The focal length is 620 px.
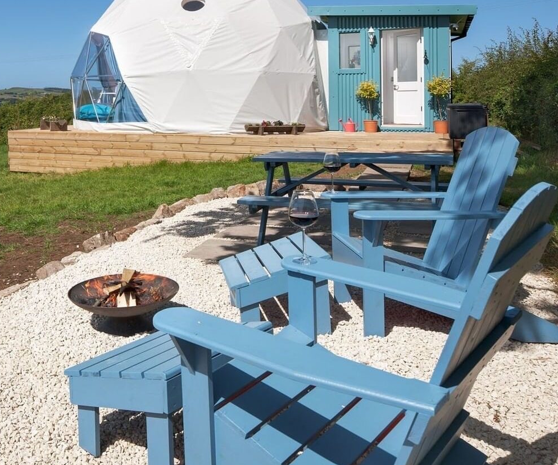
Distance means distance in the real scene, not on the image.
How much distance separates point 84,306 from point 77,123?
42.5 feet

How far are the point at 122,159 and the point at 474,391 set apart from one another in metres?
11.6

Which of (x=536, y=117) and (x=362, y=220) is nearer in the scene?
(x=362, y=220)

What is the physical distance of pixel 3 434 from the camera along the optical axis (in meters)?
2.78

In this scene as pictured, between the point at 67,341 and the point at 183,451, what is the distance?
57.7 inches

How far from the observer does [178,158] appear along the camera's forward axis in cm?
1298

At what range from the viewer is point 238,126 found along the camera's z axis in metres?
13.7

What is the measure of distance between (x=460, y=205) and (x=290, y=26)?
448 inches

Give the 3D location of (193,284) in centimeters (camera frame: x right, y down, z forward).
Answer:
(-64, 39, 471)

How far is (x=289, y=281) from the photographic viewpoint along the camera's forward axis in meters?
2.47

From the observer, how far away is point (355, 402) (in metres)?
2.04

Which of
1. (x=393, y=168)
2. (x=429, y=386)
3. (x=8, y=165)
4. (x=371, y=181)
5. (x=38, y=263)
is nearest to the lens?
(x=429, y=386)

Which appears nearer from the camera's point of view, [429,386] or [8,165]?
[429,386]

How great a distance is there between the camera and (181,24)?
1417 cm

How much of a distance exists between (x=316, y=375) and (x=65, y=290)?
11.9ft

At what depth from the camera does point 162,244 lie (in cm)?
597

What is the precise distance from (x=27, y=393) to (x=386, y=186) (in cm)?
447

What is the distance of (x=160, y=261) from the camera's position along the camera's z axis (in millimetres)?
5333

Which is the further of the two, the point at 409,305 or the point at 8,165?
the point at 8,165

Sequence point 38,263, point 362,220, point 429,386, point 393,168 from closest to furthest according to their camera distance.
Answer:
point 429,386 < point 362,220 < point 38,263 < point 393,168

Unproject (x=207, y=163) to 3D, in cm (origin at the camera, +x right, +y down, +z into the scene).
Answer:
(-142, -137, 1231)

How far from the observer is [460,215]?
3.31 meters

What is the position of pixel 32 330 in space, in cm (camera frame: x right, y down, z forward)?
(-156, 62, 395)
